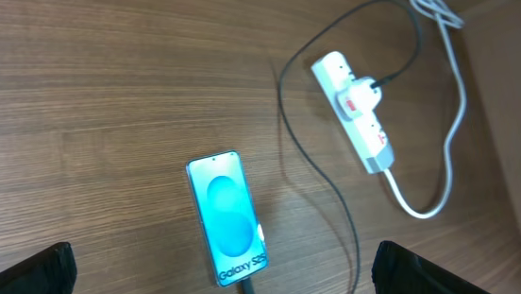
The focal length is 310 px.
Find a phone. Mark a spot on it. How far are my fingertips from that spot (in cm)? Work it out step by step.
Where the fingertips would meet: pixel (223, 258), depth ≈ 9.5 cm
Phone: pixel (230, 224), depth ≈ 35.7 cm
Ahead = object depth - fingertip depth = 35.7 - 9.5 = 26.2 cm
Right of the fingertips ≈ 0.6 cm
Down from the fingertips ≈ 5.2 cm
Distance = √(ahead² + right² + down²) = √(26.2² + 0.6² + 5.2²) = 26.7 cm
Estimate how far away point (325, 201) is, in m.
0.445
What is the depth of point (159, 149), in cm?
34.3
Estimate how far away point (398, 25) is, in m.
0.649
